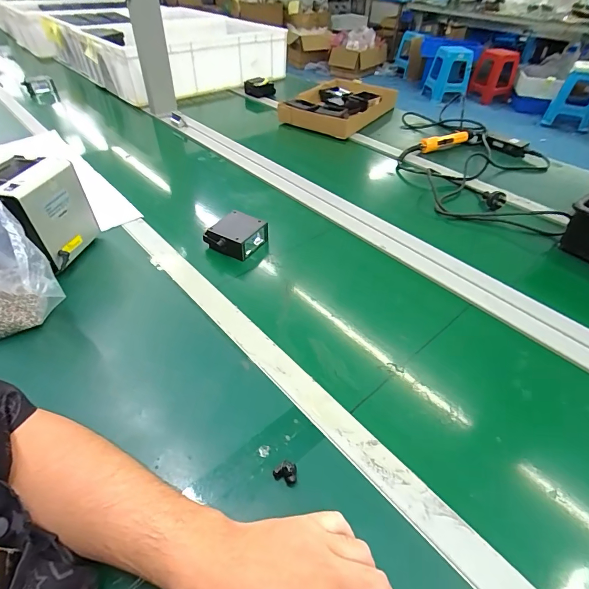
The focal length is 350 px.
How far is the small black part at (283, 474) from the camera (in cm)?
37.4
